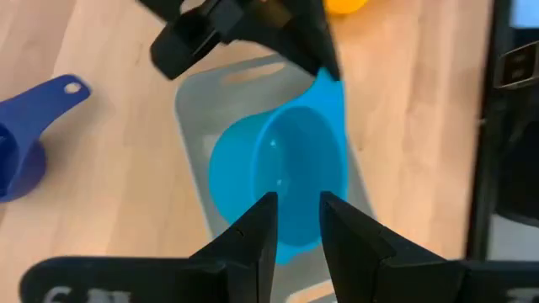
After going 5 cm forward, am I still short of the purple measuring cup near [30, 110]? yes
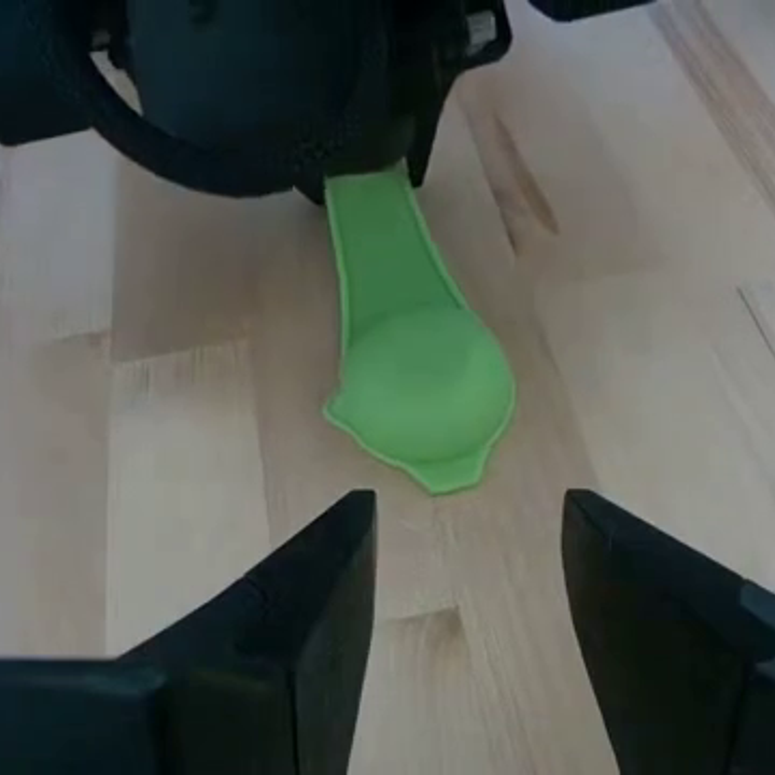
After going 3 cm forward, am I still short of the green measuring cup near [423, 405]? yes
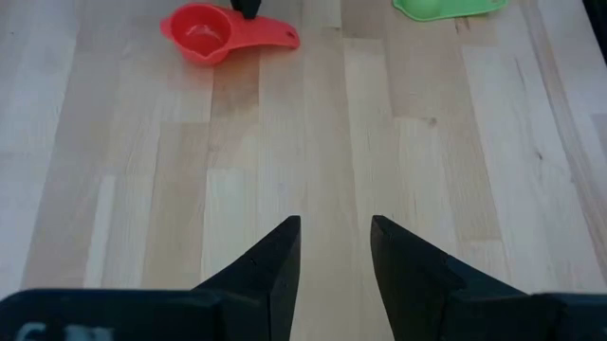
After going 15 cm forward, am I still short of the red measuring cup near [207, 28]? yes
